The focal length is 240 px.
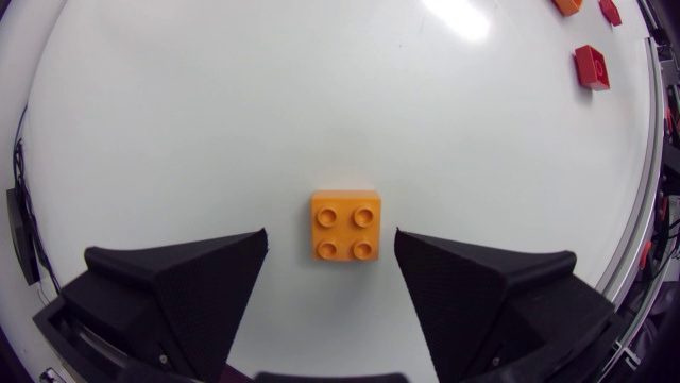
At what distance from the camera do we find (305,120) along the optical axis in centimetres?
12.3

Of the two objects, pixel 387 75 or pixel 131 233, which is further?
pixel 131 233

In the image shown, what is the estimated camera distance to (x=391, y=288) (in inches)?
5.14

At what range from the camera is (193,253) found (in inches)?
2.45

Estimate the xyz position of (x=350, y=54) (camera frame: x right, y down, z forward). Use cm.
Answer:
(1.1, -6.3, 11.7)

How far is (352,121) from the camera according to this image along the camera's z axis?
121 millimetres

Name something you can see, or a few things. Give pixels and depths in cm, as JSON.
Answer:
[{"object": "orange duplo brick", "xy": [346, 226], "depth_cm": 10.7}]

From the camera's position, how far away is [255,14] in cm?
11.7

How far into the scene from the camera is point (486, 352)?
4.1 cm

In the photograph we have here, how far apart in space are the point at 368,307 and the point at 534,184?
137 millimetres

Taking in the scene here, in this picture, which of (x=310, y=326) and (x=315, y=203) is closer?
(x=315, y=203)

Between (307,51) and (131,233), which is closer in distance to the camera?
(307,51)

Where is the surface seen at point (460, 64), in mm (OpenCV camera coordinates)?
(75, -63, 113)

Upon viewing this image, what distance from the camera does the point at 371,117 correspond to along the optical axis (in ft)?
0.395

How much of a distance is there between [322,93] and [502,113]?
10.7 centimetres

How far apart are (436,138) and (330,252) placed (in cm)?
8.0

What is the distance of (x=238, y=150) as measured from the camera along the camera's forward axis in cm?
12.6

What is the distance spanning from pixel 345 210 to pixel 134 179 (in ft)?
0.504
